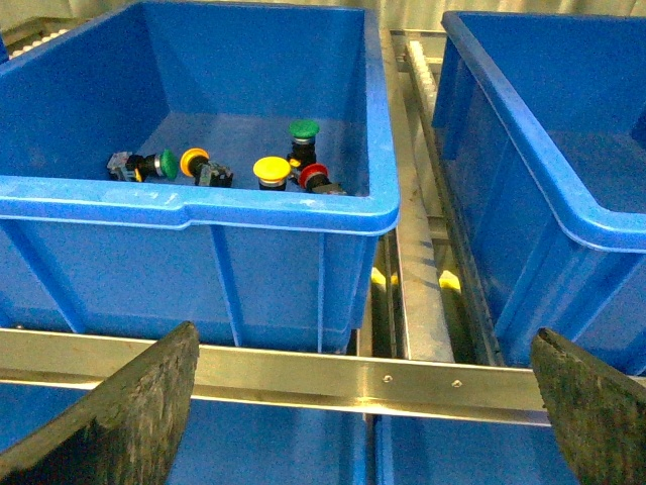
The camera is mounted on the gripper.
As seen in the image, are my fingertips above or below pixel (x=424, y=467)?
above

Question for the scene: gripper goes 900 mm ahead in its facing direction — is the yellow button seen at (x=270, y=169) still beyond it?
no

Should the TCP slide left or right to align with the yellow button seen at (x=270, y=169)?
left

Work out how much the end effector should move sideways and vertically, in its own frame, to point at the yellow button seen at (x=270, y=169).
left by 67 mm, down by 85 mm

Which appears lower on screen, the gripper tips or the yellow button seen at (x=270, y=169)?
the gripper tips

